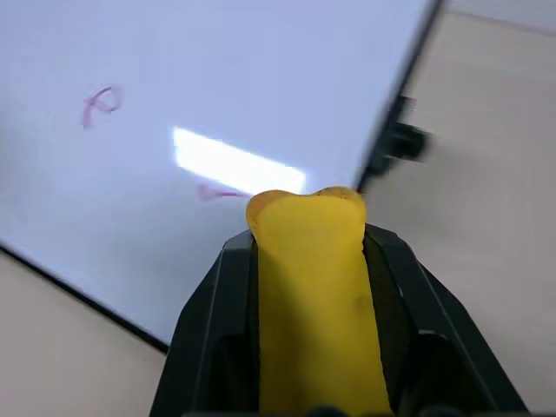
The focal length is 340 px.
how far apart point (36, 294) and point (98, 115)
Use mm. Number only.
100
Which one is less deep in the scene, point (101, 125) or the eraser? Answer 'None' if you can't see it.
eraser
